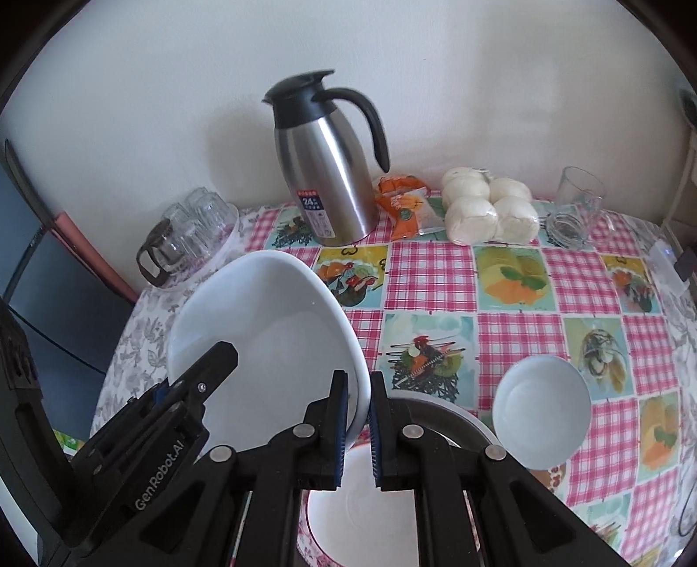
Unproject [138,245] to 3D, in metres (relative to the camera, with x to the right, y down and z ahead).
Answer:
(-0.875, -0.182, 0.866)

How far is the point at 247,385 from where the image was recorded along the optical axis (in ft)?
0.522

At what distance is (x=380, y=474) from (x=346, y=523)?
213 millimetres

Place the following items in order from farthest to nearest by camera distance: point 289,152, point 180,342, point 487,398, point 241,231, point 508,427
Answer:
point 241,231, point 289,152, point 487,398, point 508,427, point 180,342

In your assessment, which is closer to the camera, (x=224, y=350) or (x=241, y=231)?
(x=224, y=350)

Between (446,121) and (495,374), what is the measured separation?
1.339 feet

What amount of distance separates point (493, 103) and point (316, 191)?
340mm

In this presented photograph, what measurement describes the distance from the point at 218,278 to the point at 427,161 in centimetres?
46.1

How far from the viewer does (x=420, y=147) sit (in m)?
0.444

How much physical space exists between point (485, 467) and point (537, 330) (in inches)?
11.75

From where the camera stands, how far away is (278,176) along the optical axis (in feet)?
1.814

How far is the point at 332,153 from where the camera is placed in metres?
0.335

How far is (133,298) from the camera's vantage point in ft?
4.182

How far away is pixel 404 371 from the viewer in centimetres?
29.5

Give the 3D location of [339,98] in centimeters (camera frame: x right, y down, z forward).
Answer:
(-1.2, -23.2, 27.8)

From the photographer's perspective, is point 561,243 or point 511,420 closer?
point 511,420

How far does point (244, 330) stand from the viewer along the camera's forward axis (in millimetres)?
161

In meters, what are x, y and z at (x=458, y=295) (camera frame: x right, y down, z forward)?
(0.144, 0.014, 0.336)

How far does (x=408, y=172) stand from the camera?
0.492m

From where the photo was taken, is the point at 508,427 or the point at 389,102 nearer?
the point at 508,427

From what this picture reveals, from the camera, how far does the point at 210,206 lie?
0.517 meters

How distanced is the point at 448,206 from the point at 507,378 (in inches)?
10.29

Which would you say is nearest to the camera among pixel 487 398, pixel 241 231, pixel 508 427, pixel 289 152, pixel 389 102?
pixel 508 427
